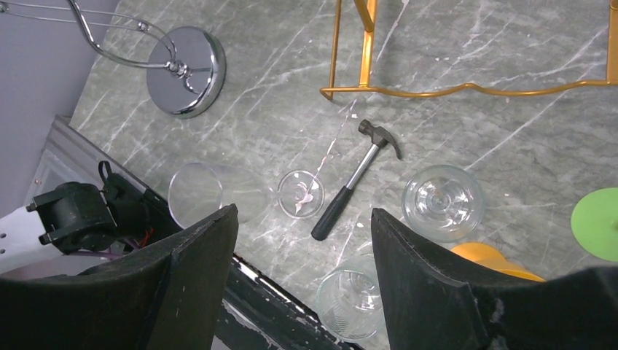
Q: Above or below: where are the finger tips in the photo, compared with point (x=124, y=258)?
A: In the photo, the finger tips are above point (x=124, y=258).
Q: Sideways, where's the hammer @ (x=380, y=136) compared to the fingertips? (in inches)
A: The lateral shift required before the jaws line up with the hammer @ (x=380, y=136) is 3.4 in to the right.
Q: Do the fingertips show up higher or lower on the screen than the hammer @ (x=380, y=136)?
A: The fingertips are lower in the photo.
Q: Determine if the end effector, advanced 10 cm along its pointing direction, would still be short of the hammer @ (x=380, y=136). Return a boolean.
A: True
